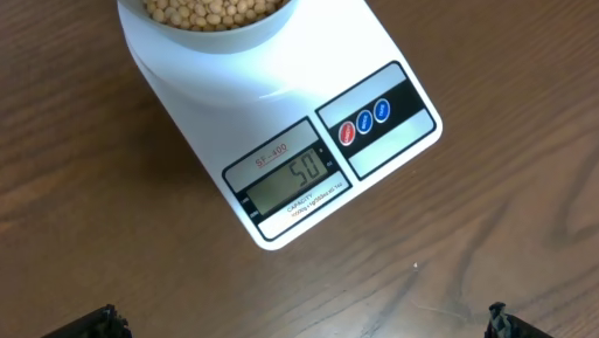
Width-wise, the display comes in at 19 mm.
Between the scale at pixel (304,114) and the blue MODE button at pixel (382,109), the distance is 53 mm.
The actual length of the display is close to 52 mm.
